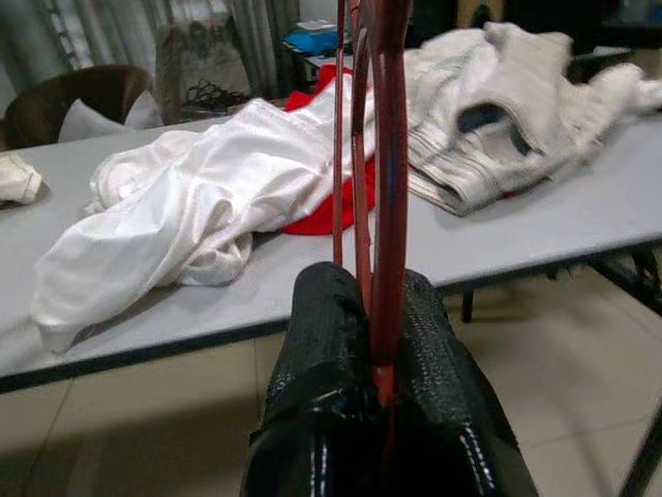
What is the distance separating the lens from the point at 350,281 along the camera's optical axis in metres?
0.08

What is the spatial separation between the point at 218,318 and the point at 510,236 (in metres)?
0.26

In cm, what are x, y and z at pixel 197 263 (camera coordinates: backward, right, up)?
(-33.3, -10.7, -1.3)

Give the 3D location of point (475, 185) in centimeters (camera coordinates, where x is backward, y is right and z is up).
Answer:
(-39.1, 13.4, 5.8)

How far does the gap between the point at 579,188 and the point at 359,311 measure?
17.49 inches

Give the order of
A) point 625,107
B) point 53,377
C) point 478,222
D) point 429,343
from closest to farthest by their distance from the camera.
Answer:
1. point 429,343
2. point 53,377
3. point 478,222
4. point 625,107

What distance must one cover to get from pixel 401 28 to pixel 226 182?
0.35 m

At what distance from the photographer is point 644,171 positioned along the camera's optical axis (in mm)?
450

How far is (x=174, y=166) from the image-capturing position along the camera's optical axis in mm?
375

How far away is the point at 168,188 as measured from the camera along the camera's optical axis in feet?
1.17

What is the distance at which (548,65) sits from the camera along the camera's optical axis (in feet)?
1.53

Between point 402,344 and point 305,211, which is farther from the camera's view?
point 305,211

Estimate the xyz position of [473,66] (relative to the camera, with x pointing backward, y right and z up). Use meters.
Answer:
(-0.532, 0.180, 0.231)

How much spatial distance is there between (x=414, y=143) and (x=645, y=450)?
592 millimetres

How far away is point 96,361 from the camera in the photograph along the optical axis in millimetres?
294

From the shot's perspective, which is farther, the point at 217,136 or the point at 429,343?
the point at 217,136

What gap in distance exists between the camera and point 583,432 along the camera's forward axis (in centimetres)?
90.2

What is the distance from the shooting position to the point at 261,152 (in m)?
0.42

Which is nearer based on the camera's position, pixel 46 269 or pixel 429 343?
pixel 429 343

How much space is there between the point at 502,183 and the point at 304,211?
0.625ft

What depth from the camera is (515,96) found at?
0.43 meters

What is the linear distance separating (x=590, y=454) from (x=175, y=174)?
965 mm

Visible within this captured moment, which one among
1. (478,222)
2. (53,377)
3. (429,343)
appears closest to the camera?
(429,343)
